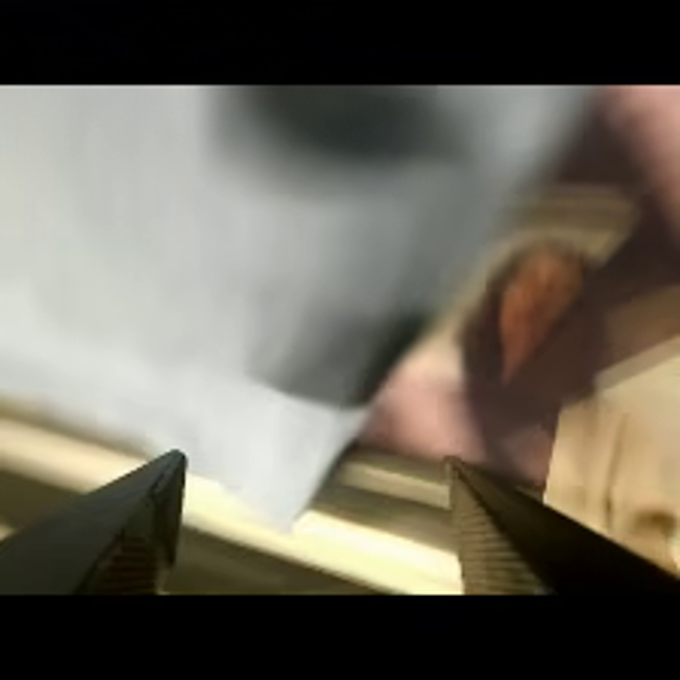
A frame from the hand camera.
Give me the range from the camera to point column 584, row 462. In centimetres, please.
16.2 cm.
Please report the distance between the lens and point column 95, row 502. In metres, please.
0.130 m.
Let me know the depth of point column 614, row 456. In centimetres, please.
15.6 cm.
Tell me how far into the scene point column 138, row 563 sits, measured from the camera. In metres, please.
0.135 m.
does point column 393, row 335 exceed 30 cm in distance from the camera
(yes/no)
No.
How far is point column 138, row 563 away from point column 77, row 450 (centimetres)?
17.9 cm.
